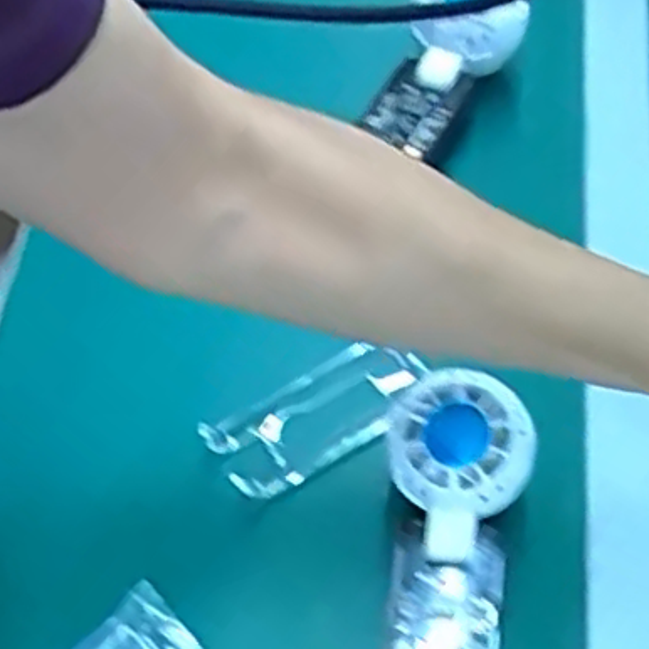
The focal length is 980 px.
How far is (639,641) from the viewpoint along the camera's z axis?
0.408 m

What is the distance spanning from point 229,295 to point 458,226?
8.2 cm

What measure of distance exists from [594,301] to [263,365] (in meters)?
0.238

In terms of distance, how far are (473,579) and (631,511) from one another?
89 millimetres

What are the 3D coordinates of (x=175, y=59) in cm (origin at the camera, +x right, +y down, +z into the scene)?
(-4.2, -7.5, 29.9)

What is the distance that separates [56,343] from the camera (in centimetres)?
56.9

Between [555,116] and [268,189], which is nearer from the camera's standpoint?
[268,189]

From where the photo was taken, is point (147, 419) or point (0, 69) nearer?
point (0, 69)

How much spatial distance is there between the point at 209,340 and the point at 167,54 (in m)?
0.260

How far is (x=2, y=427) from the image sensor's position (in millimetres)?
582

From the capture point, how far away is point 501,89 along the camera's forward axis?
1.916 feet

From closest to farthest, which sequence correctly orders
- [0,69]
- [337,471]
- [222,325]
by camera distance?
[0,69] < [337,471] < [222,325]

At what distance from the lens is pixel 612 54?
0.629m

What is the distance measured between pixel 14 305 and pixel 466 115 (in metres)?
0.278

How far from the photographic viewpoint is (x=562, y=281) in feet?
1.081

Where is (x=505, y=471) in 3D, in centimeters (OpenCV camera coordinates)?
(7.5, 6.1, 40.0)

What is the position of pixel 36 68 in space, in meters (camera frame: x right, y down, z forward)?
(-0.067, -0.060, 0.248)

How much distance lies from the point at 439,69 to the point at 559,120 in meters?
0.077

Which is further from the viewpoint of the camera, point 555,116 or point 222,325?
point 555,116

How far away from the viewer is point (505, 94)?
1.916 ft

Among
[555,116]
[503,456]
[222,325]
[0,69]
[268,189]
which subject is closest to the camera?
[0,69]

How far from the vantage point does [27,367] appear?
1.888ft

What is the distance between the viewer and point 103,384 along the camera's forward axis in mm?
569
